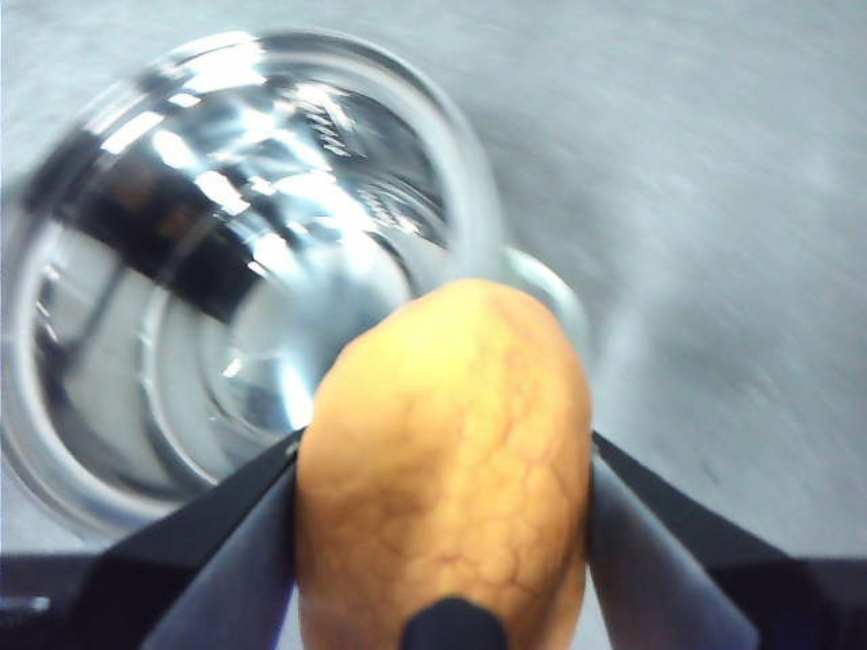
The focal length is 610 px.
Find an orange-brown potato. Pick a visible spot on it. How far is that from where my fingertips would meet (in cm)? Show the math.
Where the fingertips would meet: at (443, 441), depth ~ 13.4 cm
Orange-brown potato: at (443, 457), depth ~ 8.7 cm
Forward = object depth - fingertip depth = 8.7 - 13.4 = -4.7 cm
Right of the fingertips ~ 0.0 cm
Down from the fingertips ~ -0.7 cm
Total distance = sqrt(forward**2 + right**2 + down**2) = sqrt((-4.7)**2 + 0.0**2 + (-0.7)**2) = 4.8 cm
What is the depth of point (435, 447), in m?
0.088
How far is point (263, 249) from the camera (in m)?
0.359
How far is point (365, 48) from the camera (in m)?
0.271
